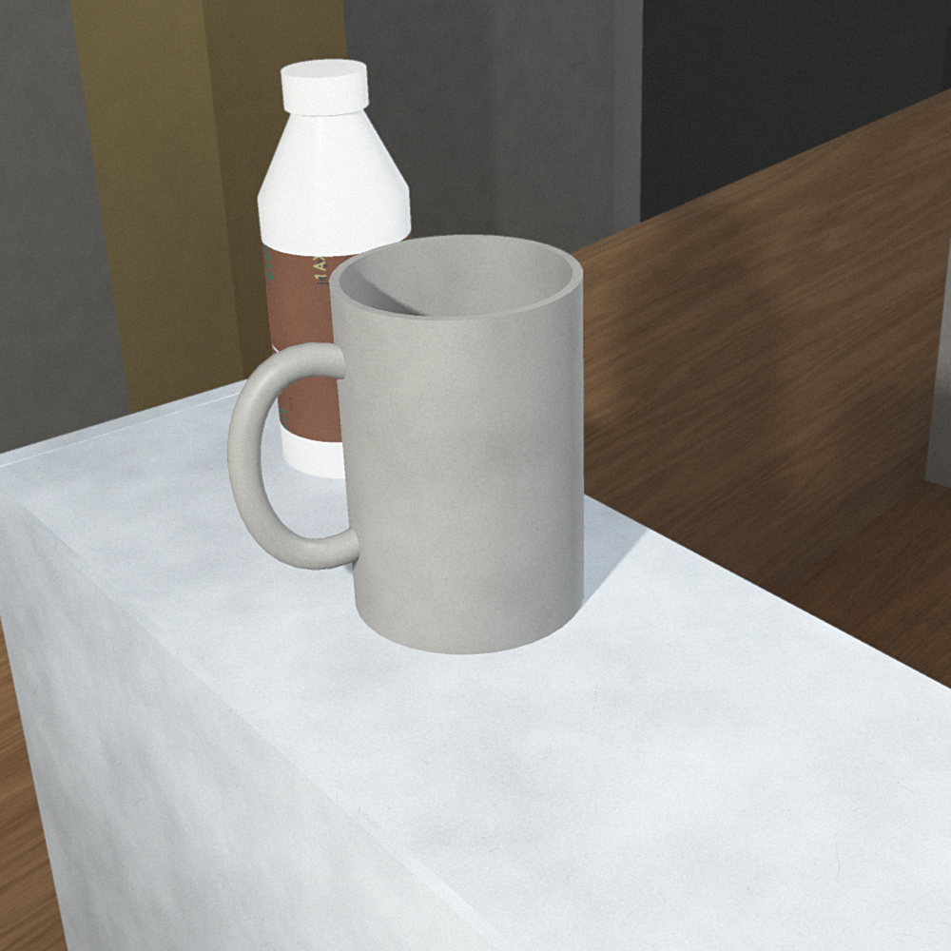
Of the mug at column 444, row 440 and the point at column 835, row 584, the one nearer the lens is the mug at column 444, row 440.
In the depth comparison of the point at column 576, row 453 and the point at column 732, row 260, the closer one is the point at column 576, row 453.
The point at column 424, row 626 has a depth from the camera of 47.8 centimeters.
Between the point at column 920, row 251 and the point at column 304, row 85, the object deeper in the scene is the point at column 920, row 251.
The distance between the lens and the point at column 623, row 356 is 126.7 centimeters.
